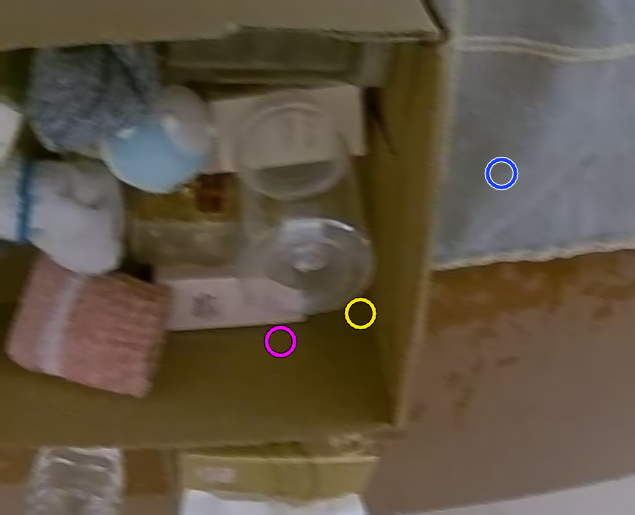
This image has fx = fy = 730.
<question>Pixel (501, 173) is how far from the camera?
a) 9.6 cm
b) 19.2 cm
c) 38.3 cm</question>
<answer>c</answer>
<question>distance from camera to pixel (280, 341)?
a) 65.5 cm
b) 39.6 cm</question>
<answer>b</answer>
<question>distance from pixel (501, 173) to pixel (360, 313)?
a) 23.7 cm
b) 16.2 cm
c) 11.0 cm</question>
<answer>c</answer>
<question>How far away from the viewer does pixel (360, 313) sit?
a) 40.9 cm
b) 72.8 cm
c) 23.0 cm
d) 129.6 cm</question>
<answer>a</answer>
